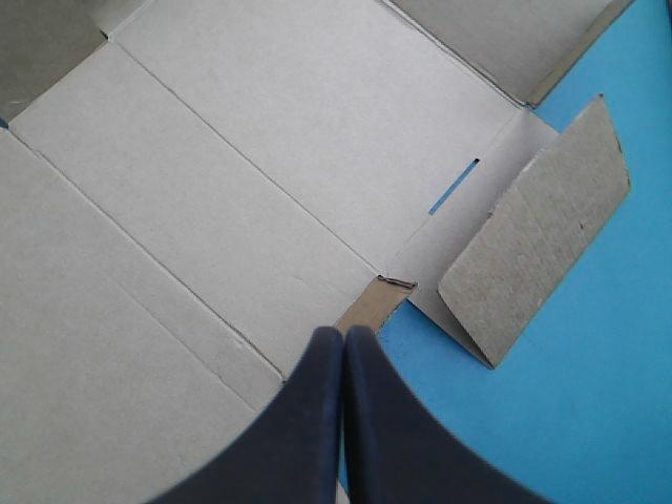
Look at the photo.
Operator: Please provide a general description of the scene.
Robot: An opened-out cardboard box with a greyish inner face lies diagonally across a blue surface. Its panels are divided by folds, and a flap on the right is angled upward. Two dark gripper fingers extend into view from the bottom edge.
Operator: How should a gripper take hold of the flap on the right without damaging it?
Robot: It should pinch the flap gently by its free edge and avoid pulling hard against the fold.
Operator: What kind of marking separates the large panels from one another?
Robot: Straight fold creases
Operator: How far into the scene is the point at 211,179, counting from the camera in meters? Digits only.
Robot: 0.386
